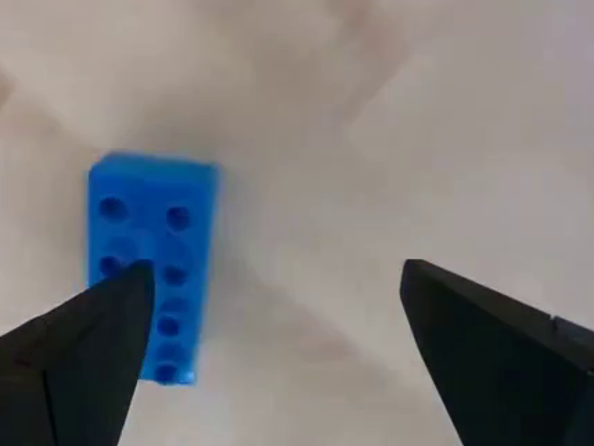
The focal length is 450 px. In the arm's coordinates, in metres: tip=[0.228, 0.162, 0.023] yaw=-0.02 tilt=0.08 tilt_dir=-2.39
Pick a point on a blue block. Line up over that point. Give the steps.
Blue block: pixel (151, 193)
Where the gripper would land: (274, 224)
Offset right in the image ≈ -0.031 m
Offset up in the image ≈ 0.018 m
Image right, in the arm's axes = (cos(yaw), sin(yaw)) = (cos(-0.02), sin(-0.02)) = (1.000, -0.020)
Image up, in the arm's axes = (-sin(yaw), cos(yaw)) = (0.020, 1.000)
Move = offset right × image right + offset up × image up = -0.031 × (1.000, -0.020) + 0.018 × (0.020, 1.000) = (-0.031, 0.019) m
New position = tip + move = (0.228, 0.162) + (-0.031, 0.019) = (0.197, 0.181) m
Length of the move = √((-0.031)² + 0.019²) = 0.036 m
Lined up before moving (within 0.02 m)? 0.036 ≥ 0.02, so no
